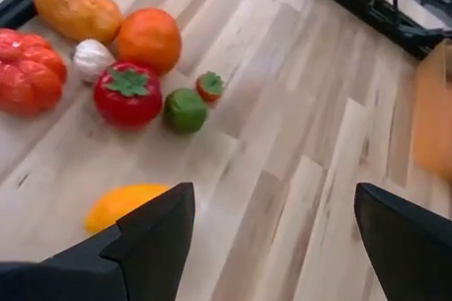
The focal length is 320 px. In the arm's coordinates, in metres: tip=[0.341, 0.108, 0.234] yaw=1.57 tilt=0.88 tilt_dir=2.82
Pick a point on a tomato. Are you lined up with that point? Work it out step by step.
Tomato: pixel (127, 94)
Going straight down, the gripper lands at: (172, 269)
Error right in the image ~ -0.068 m
Error up in the image ~ 0.147 m
Image right, in the arm's axes = (cos(yaw), sin(yaw)) = (cos(1.57), sin(1.57)) = (0.001, 1.000)
Image up, in the arm's axes = (-sin(yaw), cos(yaw)) = (-1.000, 0.001)
Move = error right * image right + error up * image up = -0.068 * (0.001, 1.000) + 0.147 * (-1.000, 0.001) = (-0.147, -0.068) m
Goal = tip + move = (0.341, 0.108) + (-0.147, -0.068) = (0.194, 0.040) m
Distance to move = sqrt((-0.147)**2 + (-0.068)**2) = 0.162 m
Lined up (within 0.02 m)? 0.162 >= 0.02, so no
